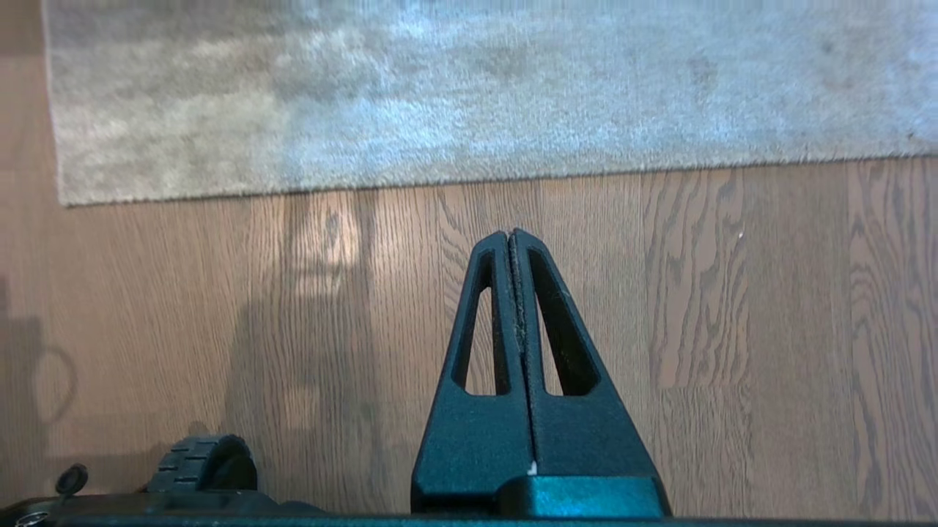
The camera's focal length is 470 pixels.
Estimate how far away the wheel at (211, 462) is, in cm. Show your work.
Real size ≈ 10.3 cm
Endpoints: (158, 464), (253, 462)
Size in the image = √((253 - 158)² + (464 - 462)²) = 95 px
Depth = focal length · real size / size in the image = 470 · 10.3 / 95 = 51.0 cm
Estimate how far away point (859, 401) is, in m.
0.575
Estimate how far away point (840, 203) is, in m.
0.569
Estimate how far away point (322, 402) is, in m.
0.591
